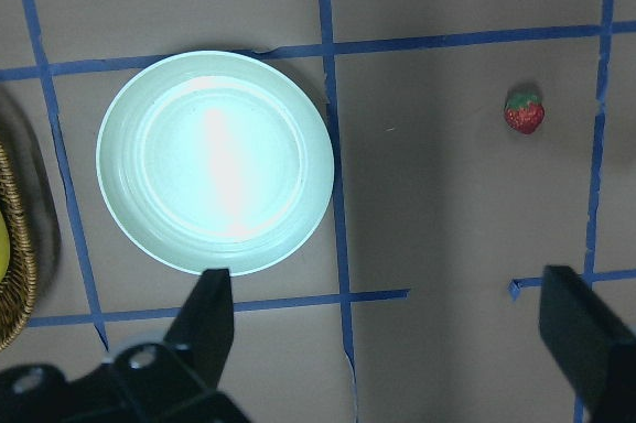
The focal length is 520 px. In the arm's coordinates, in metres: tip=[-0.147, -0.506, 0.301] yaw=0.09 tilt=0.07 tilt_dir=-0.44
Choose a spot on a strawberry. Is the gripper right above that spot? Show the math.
Strawberry: at (524, 114)
Where the gripper would land: (349, 119)
Offset right in the picture ≈ 0.144 m
Offset up in the picture ≈ 0.006 m
Picture right, in the arm's axes = (cos(yaw), sin(yaw)) = (cos(0.09), sin(0.09)) = (0.996, 0.090)
Picture up, in the arm's axes = (-sin(yaw), cos(yaw)) = (-0.090, 0.996)
Move = offset right * picture right + offset up * picture up = 0.144 * (0.996, 0.090) + 0.006 * (-0.090, 0.996) = (0.143, 0.019) m
Goal = tip + move = (-0.147, -0.506) + (0.143, 0.019) = (-0.004, -0.487) m
Length of the move = sqrt(0.143^2 + 0.019^2) = 0.144 m
Lined up (within 0.02 m)? 0.144 >= 0.02, so no
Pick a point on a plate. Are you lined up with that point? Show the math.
Plate: at (215, 164)
Where the gripper would land: (349, 119)
Offset right in the picture ≈ -0.118 m
Offset up in the picture ≈ -0.035 m
Picture right, in the arm's axes = (cos(yaw), sin(yaw)) = (cos(0.09), sin(0.09)) = (0.996, 0.090)
Picture up, in the arm's axes = (-sin(yaw), cos(yaw)) = (-0.090, 0.996)
Move = offset right * picture right + offset up * picture up = -0.118 * (0.996, 0.090) + (-0.035) * (-0.090, 0.996) = (-0.114, -0.045) m
Goal = tip + move = (-0.147, -0.506) + (-0.114, -0.045) = (-0.261, -0.551) m
Length of the move = sqrt((-0.114)^2 + (-0.045)^2) = 0.123 m
Lined up (within 0.02 m)? 0.123 >= 0.02, so no
